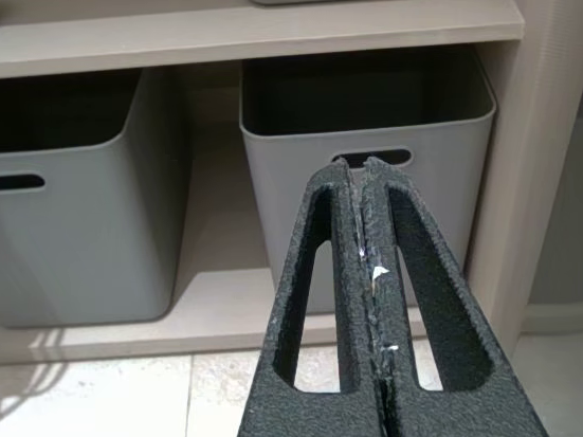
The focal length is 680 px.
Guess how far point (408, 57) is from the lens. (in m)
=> About 0.999 m
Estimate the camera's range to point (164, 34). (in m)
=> About 0.607 m
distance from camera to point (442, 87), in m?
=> About 0.879 m
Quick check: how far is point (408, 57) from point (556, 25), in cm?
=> About 48.5 cm
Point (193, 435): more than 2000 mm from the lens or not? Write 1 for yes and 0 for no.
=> 0
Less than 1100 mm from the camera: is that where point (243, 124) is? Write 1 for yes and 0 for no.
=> 1
